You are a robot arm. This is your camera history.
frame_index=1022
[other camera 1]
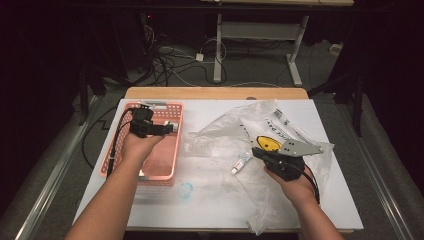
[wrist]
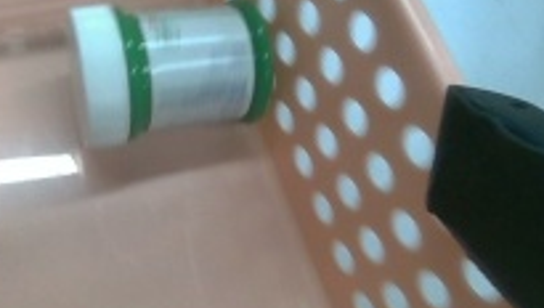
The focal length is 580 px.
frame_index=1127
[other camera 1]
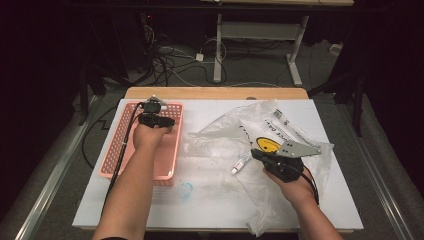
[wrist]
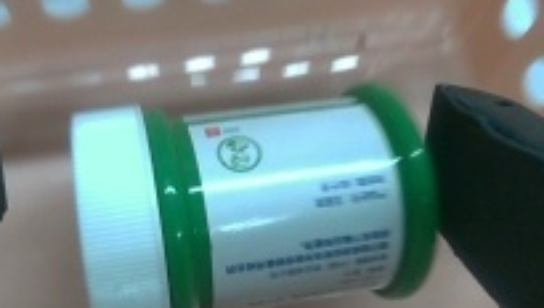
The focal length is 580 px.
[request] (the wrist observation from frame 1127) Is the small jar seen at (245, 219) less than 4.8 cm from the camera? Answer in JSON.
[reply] {"estimate": false}
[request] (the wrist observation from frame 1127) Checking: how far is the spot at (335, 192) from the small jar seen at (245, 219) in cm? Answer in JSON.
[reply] {"estimate_cm": 1.5}
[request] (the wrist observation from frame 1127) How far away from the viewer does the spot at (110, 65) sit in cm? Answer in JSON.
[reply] {"estimate_cm": 12.3}
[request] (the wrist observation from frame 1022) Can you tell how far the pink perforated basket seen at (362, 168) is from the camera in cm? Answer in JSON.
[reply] {"estimate_cm": 15.2}
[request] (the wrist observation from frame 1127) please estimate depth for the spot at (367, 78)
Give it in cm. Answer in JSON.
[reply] {"estimate_cm": 13.7}
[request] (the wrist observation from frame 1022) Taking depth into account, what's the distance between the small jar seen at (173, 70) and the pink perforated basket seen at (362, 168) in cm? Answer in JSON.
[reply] {"estimate_cm": 5.7}
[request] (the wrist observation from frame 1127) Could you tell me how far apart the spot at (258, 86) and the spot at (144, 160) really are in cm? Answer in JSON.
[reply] {"estimate_cm": 4.8}
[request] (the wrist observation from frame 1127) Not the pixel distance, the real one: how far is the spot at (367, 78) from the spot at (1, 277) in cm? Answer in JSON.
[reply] {"estimate_cm": 9.1}
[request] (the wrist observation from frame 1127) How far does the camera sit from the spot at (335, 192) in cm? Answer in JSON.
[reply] {"estimate_cm": 9.4}
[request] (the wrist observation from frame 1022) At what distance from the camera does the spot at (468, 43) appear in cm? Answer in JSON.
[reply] {"estimate_cm": 24.3}
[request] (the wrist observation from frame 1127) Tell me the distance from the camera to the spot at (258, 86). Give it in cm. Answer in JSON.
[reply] {"estimate_cm": 13.0}
